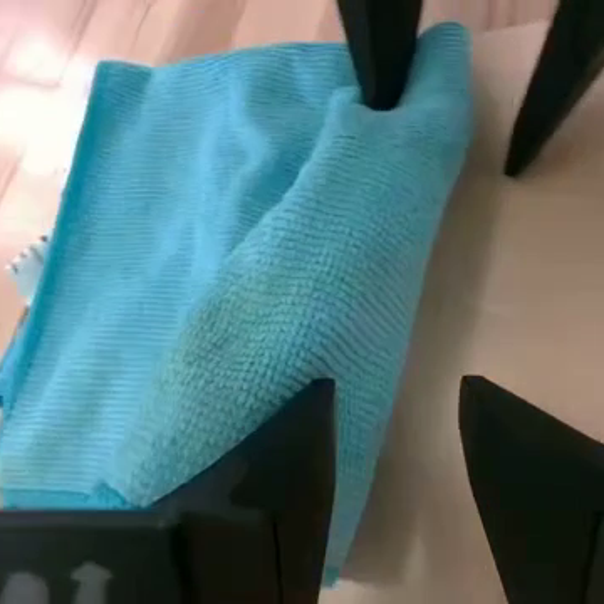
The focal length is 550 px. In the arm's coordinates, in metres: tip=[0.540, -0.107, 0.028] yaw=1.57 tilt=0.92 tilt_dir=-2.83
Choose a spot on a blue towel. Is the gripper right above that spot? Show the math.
Blue towel: at (255, 195)
Spot straight below the gripper: (433, 442)
Error right in the image ≈ -0.038 m
Error up in the image ≈ 0.067 m
Image right, in the arm's axes = (cos(yaw), sin(yaw)) = (cos(1.57), sin(1.57)) = (0.001, 1.000)
Image up, in the arm's axes = (-sin(yaw), cos(yaw)) = (-1.000, 0.001)
Move = error right * image right + error up * image up = -0.038 * (0.001, 1.000) + 0.067 * (-1.000, 0.001) = (-0.067, -0.038) m
New position = tip + move = (0.540, -0.107) + (-0.067, -0.038) = (0.473, -0.145) m
Distance to move = sqrt((-0.067)^2 + (-0.038)^2) = 0.077 m
Lined up (within 0.02 m)? 0.077 >= 0.02, so no
